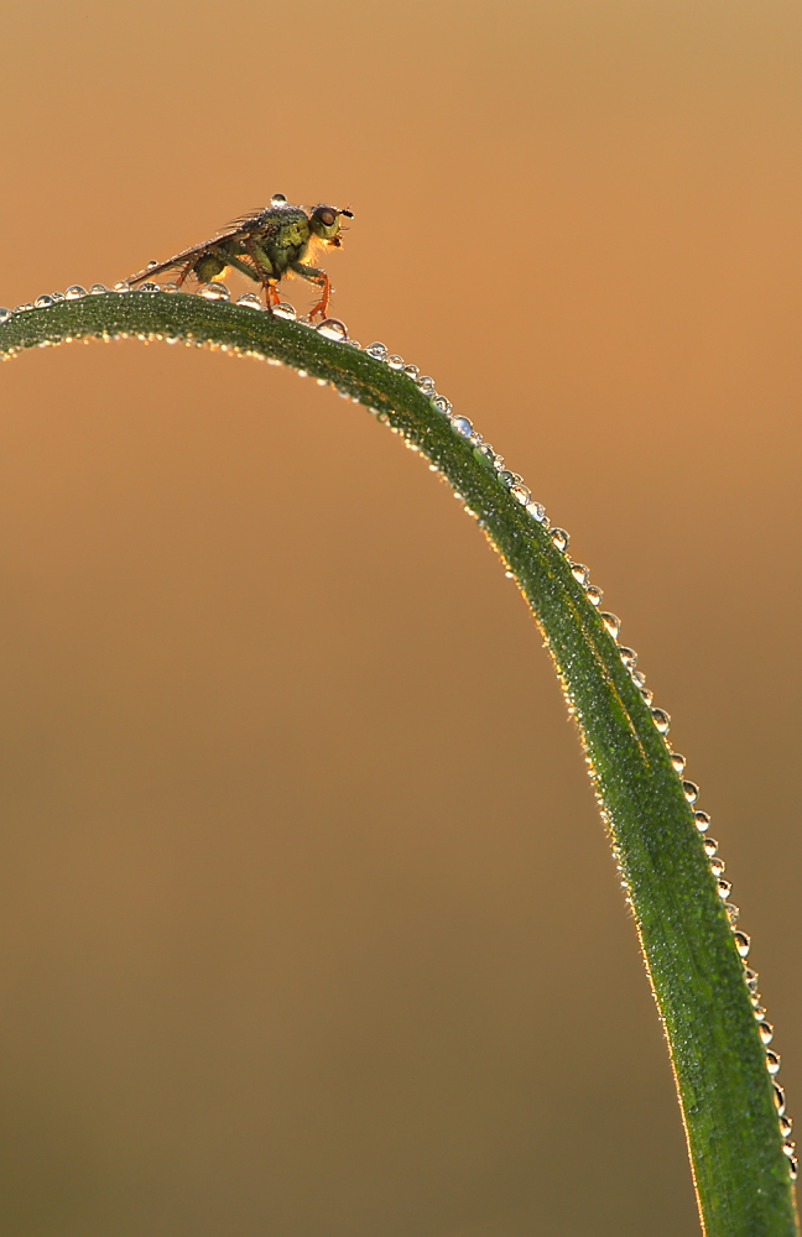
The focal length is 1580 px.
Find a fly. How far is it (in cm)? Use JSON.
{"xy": [263, 250], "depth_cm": 6.8}
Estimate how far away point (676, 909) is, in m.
0.045
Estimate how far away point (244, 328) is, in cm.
5.0
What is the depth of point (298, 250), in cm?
6.9
